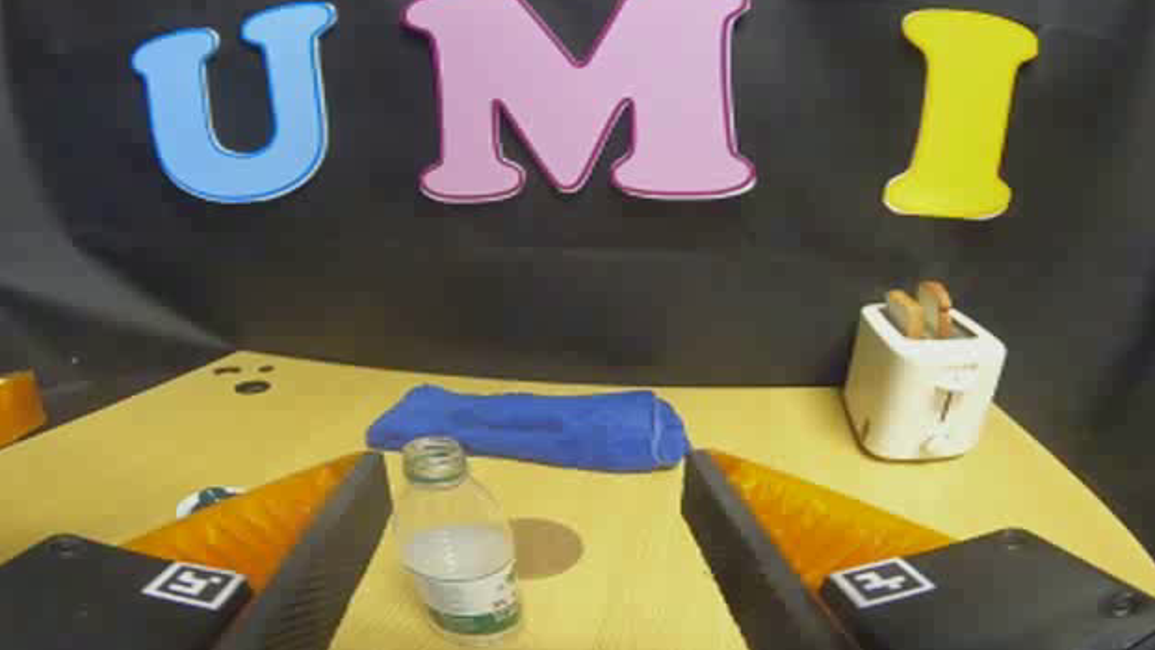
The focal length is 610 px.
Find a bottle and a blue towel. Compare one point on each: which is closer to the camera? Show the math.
Bottle: pixel (446, 517), depth ≈ 32.8 cm
Blue towel: pixel (611, 433), depth ≈ 67.7 cm
Depths: 32.8 < 67.7
Answer: bottle
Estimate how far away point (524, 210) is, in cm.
74.7
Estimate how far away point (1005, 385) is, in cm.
69.7
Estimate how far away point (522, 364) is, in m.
0.835
